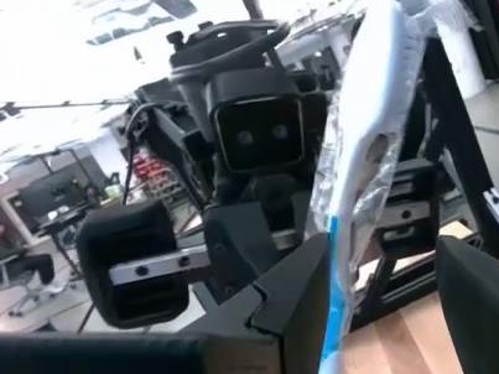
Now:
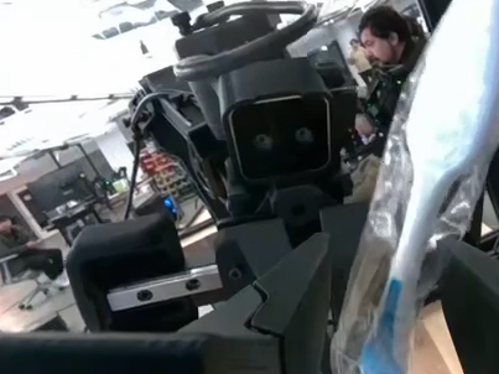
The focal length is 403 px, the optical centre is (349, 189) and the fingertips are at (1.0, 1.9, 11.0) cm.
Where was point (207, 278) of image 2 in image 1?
[196, 256]
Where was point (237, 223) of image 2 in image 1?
[221, 206]
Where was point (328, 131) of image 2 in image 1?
[301, 129]
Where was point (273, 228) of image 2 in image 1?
[252, 210]
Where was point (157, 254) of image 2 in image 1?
[153, 236]
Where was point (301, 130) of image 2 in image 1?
[278, 127]
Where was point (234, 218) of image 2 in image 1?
[220, 203]
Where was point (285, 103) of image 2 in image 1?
[263, 103]
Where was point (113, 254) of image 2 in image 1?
[116, 232]
